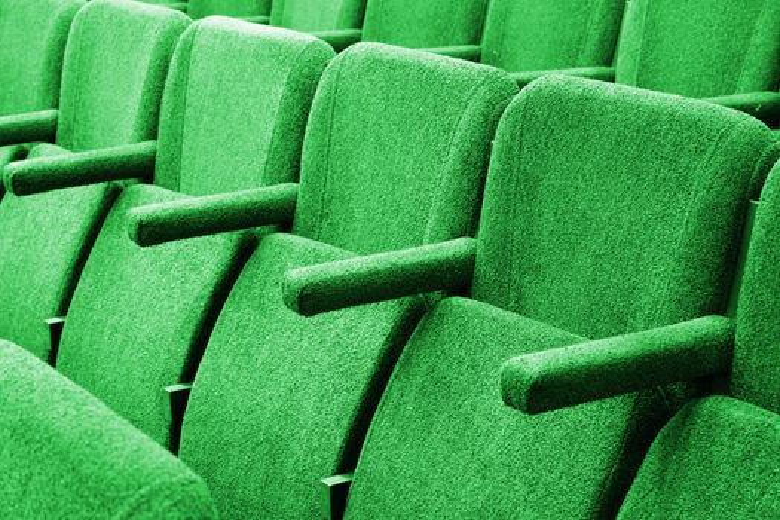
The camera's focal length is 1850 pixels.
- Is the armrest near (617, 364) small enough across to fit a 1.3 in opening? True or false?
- false
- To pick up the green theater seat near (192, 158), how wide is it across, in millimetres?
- 470 mm
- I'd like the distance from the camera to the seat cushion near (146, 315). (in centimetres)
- 365.4 cm
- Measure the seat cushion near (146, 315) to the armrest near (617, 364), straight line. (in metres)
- 1.242 m
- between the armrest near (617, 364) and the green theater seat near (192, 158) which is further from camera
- the green theater seat
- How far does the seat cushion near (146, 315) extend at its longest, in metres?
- 0.435 m
